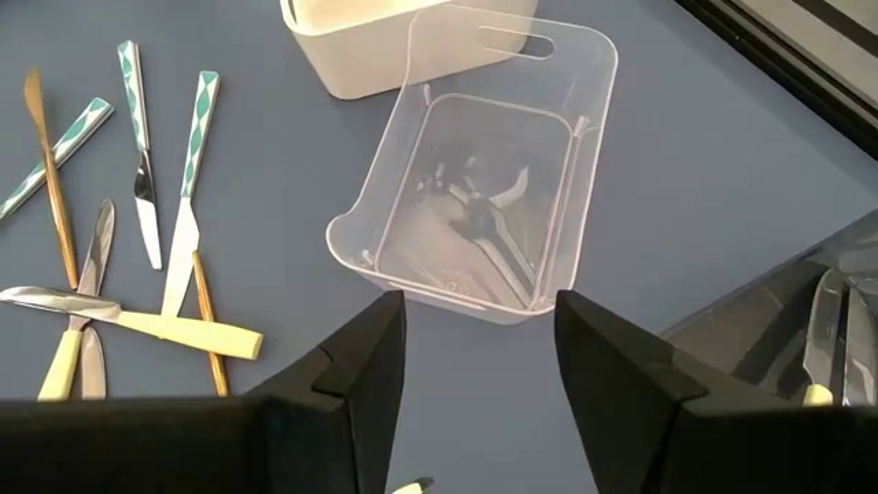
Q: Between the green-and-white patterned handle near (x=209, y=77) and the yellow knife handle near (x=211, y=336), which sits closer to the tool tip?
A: The yellow knife handle
